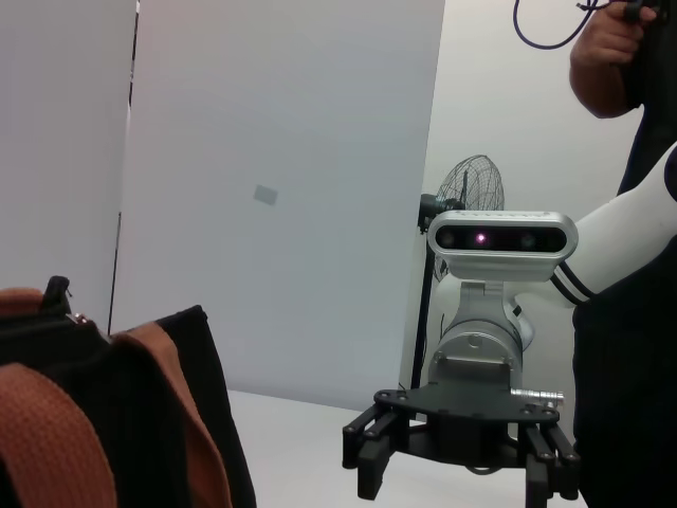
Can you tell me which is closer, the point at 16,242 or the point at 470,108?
the point at 16,242

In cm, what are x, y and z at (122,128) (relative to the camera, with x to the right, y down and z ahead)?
(-27.9, -17.1, 86.4)

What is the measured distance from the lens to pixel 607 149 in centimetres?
219.3

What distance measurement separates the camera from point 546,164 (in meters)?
2.254

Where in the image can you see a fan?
(472, 192)

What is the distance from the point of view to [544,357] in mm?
2022

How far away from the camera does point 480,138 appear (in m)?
2.293

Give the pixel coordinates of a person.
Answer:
(626,360)

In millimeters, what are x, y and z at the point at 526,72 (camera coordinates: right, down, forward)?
(658, -624, 2195)

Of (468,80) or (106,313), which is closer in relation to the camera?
(106,313)

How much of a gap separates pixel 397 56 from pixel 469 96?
1.531 metres

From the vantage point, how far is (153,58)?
0.868 meters

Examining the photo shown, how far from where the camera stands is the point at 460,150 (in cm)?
236.5

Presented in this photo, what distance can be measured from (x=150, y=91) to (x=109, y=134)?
0.277ft

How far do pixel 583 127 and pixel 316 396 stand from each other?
170.6 centimetres

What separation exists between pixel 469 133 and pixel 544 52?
0.357 m

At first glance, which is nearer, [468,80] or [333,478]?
[333,478]

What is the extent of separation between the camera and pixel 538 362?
2.028 meters

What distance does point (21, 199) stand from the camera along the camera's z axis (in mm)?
682
